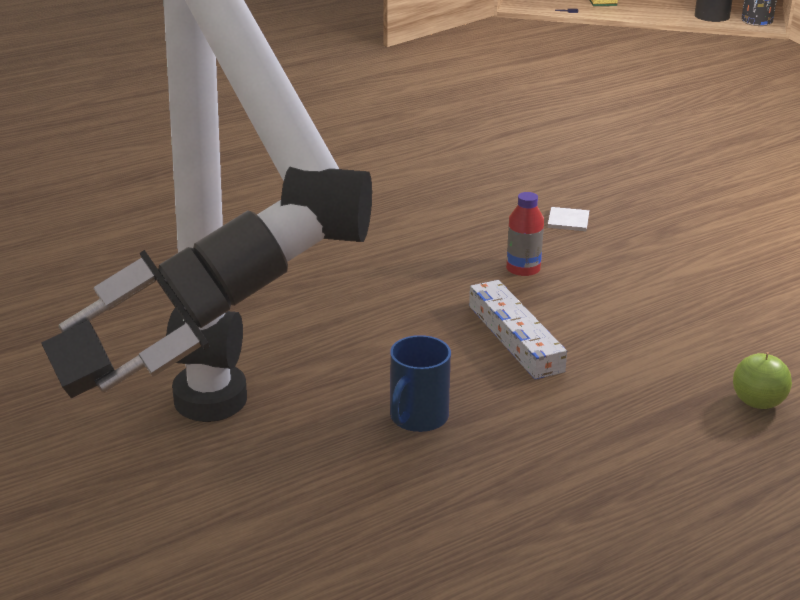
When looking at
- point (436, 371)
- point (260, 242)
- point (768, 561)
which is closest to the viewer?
point (260, 242)

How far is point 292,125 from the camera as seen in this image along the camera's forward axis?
1.229 metres

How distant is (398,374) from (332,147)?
2.896 ft

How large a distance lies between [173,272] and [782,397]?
32.26 inches

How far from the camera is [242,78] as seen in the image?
125.6 cm

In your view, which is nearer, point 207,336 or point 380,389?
point 207,336

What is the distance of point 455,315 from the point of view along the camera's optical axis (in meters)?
1.783

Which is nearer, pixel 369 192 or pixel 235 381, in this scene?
pixel 369 192

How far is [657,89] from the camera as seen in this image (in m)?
2.565

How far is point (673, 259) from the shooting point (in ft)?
6.339

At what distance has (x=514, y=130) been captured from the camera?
2373 mm

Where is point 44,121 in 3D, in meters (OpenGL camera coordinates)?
(-0.700, 0.351, -2.397)

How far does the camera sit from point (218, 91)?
2.540 meters

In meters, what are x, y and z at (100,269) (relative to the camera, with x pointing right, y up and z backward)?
(-0.466, 0.047, -1.893)

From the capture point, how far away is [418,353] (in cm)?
156.8

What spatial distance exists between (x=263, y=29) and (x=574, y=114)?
0.847m

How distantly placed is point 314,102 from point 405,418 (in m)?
1.129
